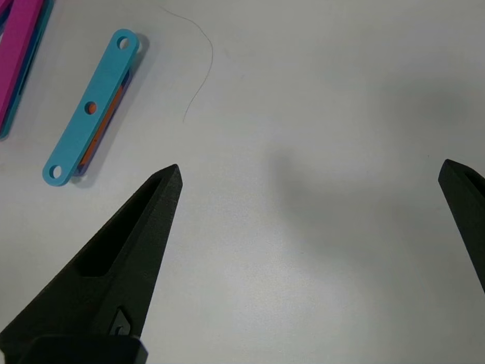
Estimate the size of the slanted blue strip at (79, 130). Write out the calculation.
True size ≈ 11.8 cm
Endpoints: (51, 185), (131, 31)
Size in pixels = √((131 − 51)² + (185 − 31)²) = 174 px
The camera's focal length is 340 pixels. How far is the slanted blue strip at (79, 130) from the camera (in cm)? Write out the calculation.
Depth = focal length × true size ÷ size in pixels = 340 × 11.8 ÷ 174 = 23.1 cm
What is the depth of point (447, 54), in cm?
21.1
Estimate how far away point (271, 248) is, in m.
0.22
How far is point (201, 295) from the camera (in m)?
0.22
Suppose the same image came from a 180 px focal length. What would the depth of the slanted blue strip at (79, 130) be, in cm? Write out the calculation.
Depth = focal length × true size ÷ size in pixels = 180 × 11.8 ÷ 174 = 12.2 cm
